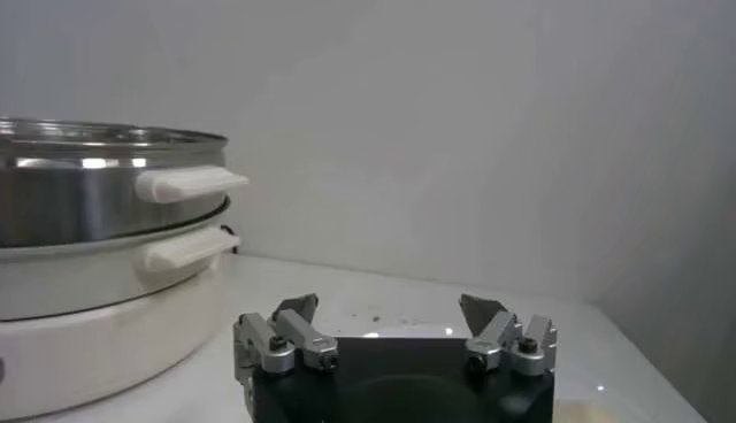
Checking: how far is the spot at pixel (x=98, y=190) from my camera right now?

Approximately 27.3 centimetres

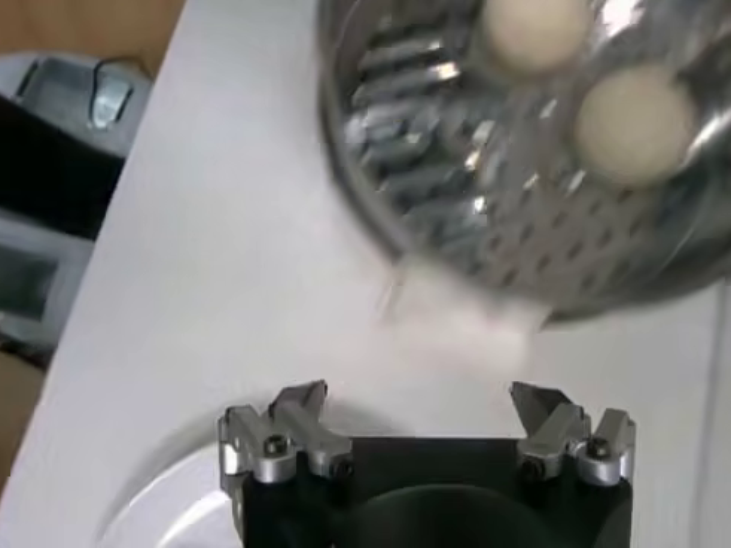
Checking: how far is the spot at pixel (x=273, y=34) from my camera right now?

Approximately 47.4 centimetres

